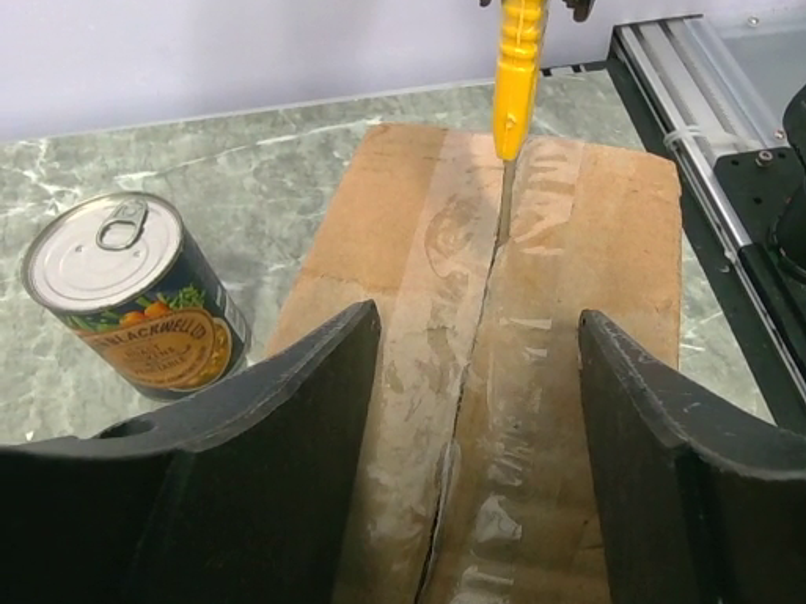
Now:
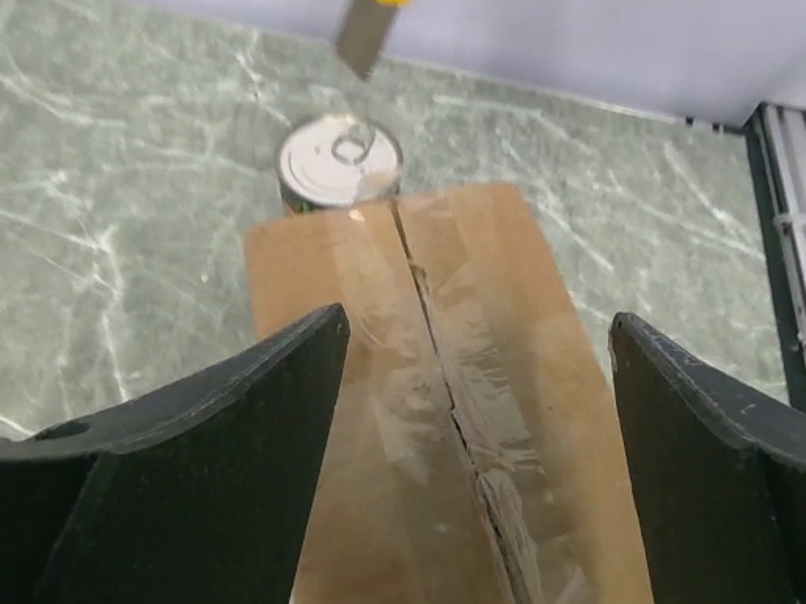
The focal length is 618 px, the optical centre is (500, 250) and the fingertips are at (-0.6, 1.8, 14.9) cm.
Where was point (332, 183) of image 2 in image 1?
[103, 281]
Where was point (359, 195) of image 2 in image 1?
[136, 284]
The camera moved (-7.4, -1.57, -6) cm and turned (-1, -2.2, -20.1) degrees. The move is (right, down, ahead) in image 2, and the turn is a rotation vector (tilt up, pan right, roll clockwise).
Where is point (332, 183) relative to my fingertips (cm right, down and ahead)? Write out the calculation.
In image 1: (103, 281)
Lens distortion: small
With the camera's turn undone = (103, 281) rotated by (1, 2.2, 20.1) degrees = (150, 139)
Parallax in x = 150 − 332 = -182 px
Pixels from centre = 150 − 500 = -350 px
Depth = (focal length × move right − pixels from centre × move ahead) ÷ parallax = (618 × (-7.4) − (-350) × (-6)) ÷ (-182) = (-4573.2 − 2100) ÷ (-182) = -6673.2 ÷ (-182) = 36.7 cm
Right of the camera = (x − centre x) × depth ÷ focal length = (332 − 500) × 36.7 ÷ 618 = -10.0 cm
Down from the camera = (y − centre y) × depth ÷ focal length = (183 − 250) × 36.7 ÷ 618 = -4.0 cm
From the fingertips = (right, down, depth) − fingertips = (-10.0, -4.0, 36.7) − (-0.6, 1.8, 14.9) = (-9.4, -5.8, 21.8) cm
Between the fingers? no
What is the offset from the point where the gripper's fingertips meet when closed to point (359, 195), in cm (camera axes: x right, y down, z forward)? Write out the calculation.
In image 1: (136, 284)
Lens distortion: small
With the camera's turn undone = (136, 284) rotated by (1, 2.2, 20.1) degrees = (179, 152)
Parallax in x = 179 − 359 = -180 px
Pixels from centre = 179 − 500 = -321 px
Depth = (focal length × move right − pixels from centre × move ahead) ÷ parallax = (618 × (-7.4) − (-321) × (-6)) ÷ (-180) = (-4573.2 − 1926) ÷ (-180) = -6499.2 ÷ (-180) = 36.1 cm
Right of the camera = (x − centre x) × depth ÷ focal length = (359 − 500) × 36.1 ÷ 618 = -8.2 cm
Down from the camera = (y − centre y) × depth ÷ focal length = (195 − 250) × 36.1 ÷ 618 = -3.2 cm
From the fingertips = (right, down, depth) − fingertips = (-8.2, -3.2, 36.1) − (-0.6, 1.8, 14.9) = (-7.6, -5.0, 21.2) cm
Between the fingers? no
